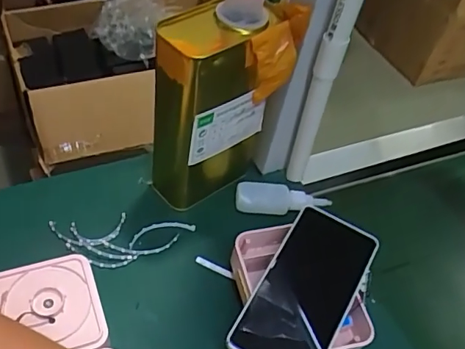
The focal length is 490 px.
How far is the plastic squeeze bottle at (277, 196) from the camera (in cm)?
55.0
